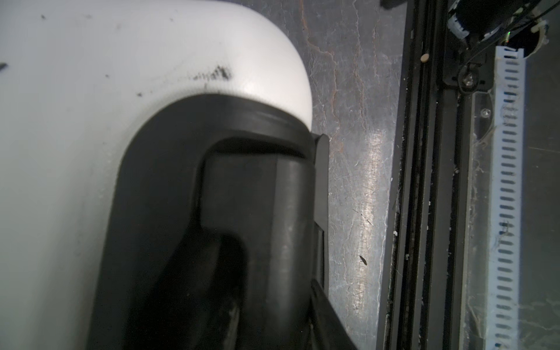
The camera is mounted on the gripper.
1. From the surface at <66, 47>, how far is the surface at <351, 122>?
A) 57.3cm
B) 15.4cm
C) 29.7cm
C
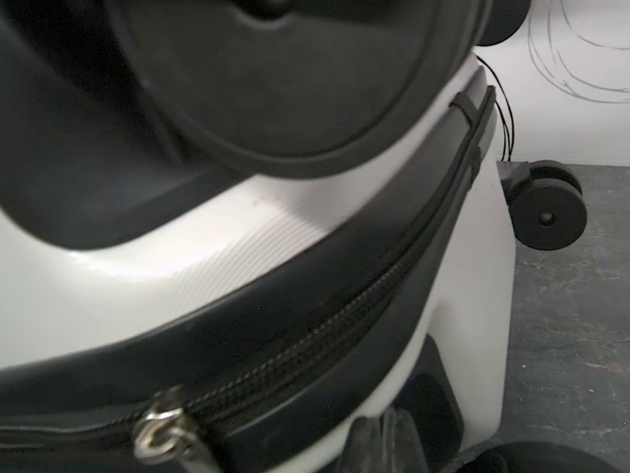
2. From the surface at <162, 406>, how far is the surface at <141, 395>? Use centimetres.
0.6cm
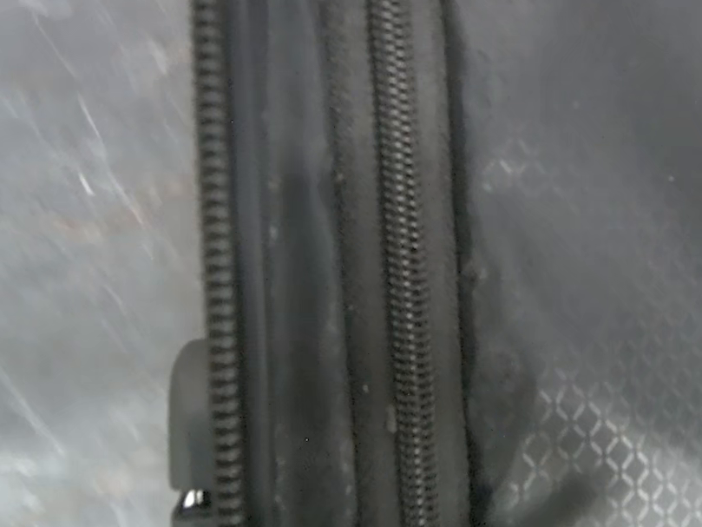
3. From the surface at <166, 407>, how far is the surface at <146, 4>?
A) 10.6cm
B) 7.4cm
A
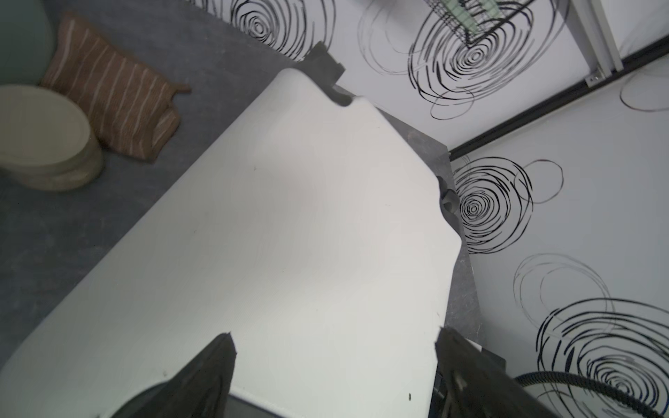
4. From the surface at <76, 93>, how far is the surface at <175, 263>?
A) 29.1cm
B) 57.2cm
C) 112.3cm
A
